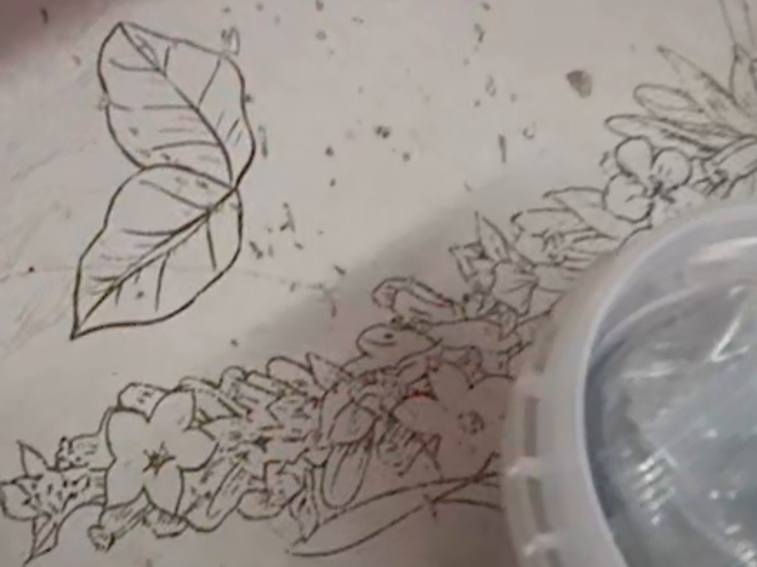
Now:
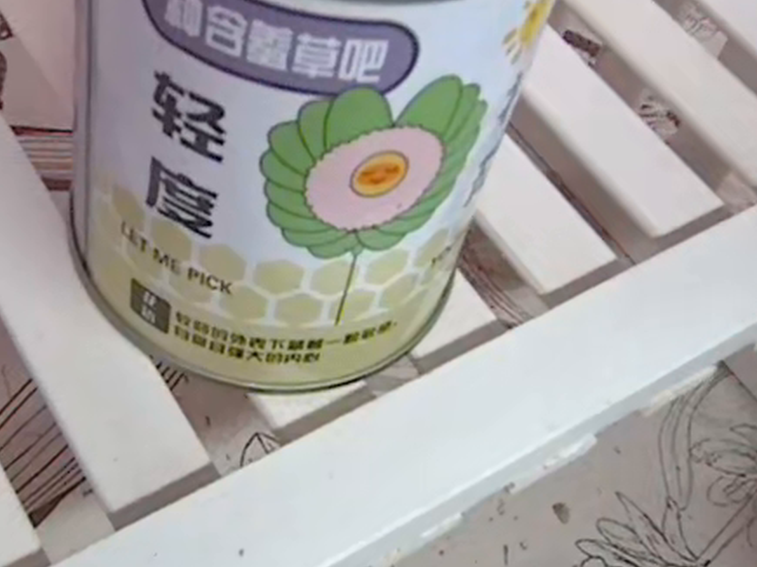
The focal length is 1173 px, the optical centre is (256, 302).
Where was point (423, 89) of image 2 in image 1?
out of view
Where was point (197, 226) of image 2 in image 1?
out of view
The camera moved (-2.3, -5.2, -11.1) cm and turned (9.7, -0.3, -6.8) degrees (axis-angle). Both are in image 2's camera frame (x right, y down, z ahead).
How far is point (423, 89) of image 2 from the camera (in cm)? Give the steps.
In image 1: out of view, so can't triangulate
Depth ≈ 15.4 cm
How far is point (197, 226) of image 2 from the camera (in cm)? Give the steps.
In image 1: out of view, so can't triangulate
Depth ≈ 17.6 cm
